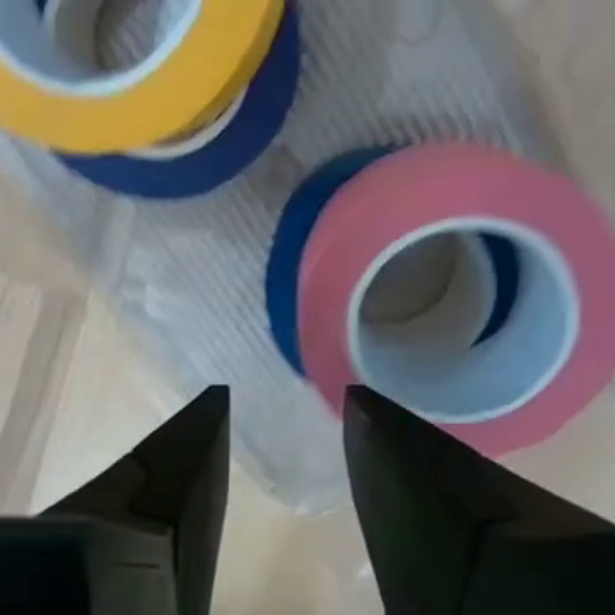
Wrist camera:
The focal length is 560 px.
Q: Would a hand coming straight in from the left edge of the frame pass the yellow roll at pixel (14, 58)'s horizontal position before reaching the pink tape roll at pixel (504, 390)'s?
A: Yes.
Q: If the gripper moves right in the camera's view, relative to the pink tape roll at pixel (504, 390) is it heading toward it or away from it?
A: Toward it.
